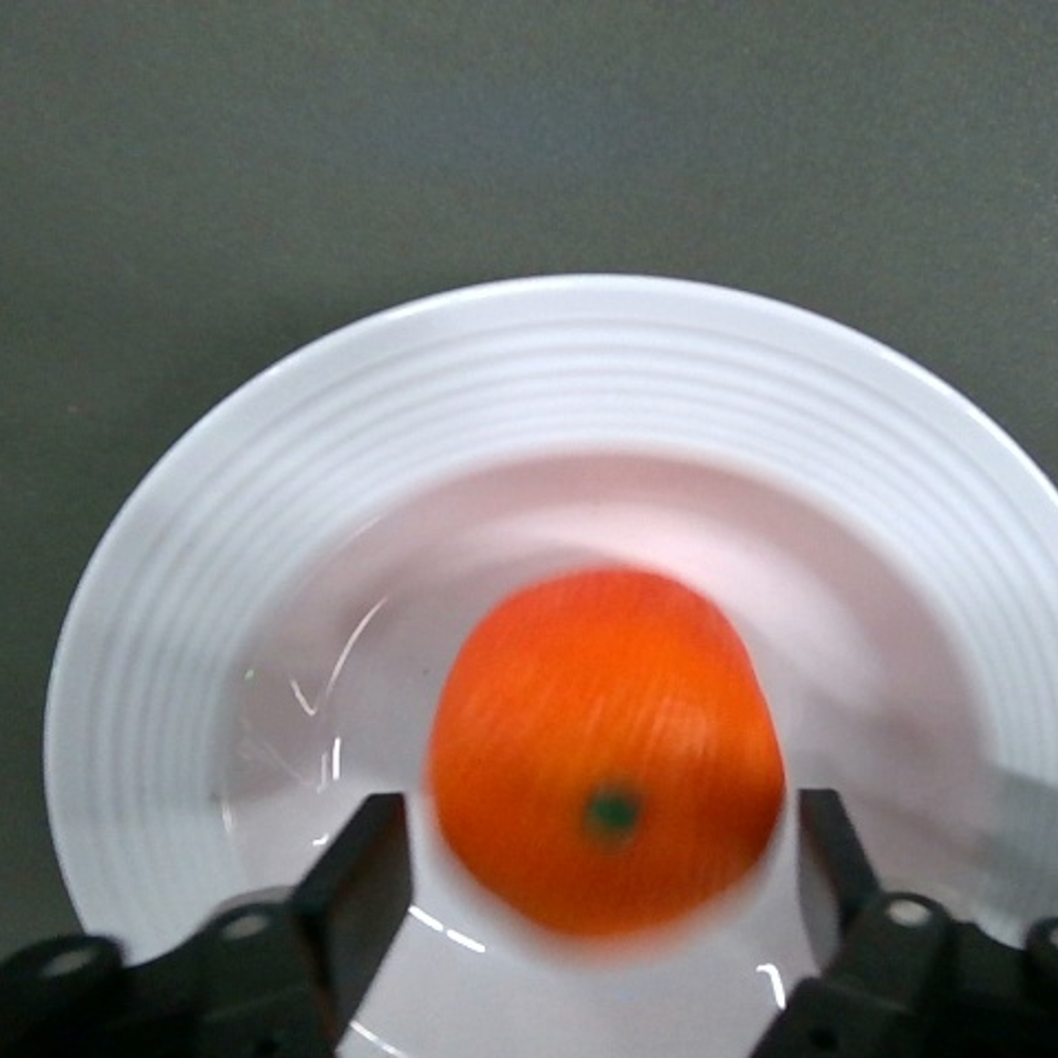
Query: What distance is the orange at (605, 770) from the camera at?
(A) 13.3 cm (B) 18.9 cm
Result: (A)
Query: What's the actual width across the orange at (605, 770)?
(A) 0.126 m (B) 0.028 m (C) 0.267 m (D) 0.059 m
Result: (D)
